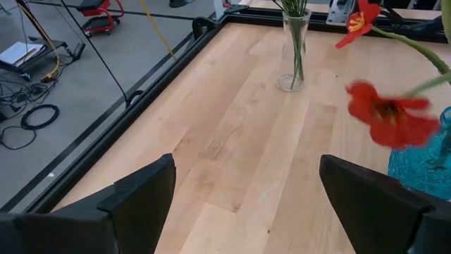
| TCP lateral offset to the blue vase | 7.5 inches to the right. |
